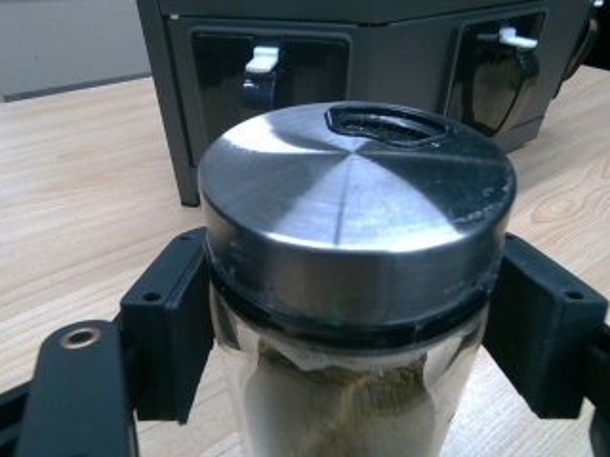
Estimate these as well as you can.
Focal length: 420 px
Depth check: is the steel-lidded jar at (355, 286) in front of pixel (395, 130) from the camera's point of view? Answer yes or no.
yes
Depth check: is pixel (309, 193) in front of pixel (142, 75) from the camera's point of view? Answer yes or no.
yes
Depth check: is pixel (107, 136) in front of pixel (365, 393) from the camera's point of view? Answer yes or no.
no
